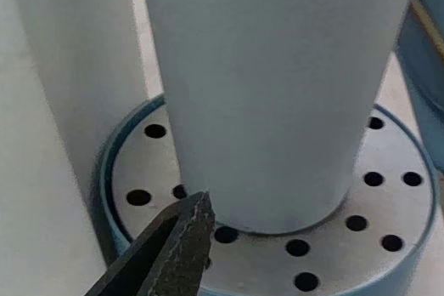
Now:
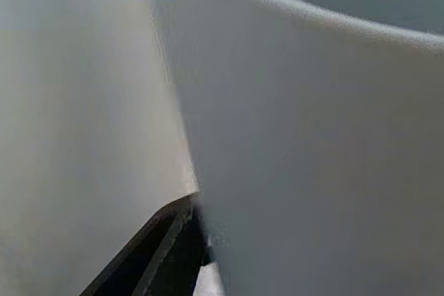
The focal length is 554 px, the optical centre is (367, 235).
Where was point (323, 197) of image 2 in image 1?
out of view
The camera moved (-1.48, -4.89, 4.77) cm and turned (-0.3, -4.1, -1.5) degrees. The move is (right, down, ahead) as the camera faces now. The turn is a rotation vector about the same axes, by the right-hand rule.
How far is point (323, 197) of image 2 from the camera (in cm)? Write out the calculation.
Match in image 1: out of view, so can't triangulate
Depth ≈ 7.3 cm
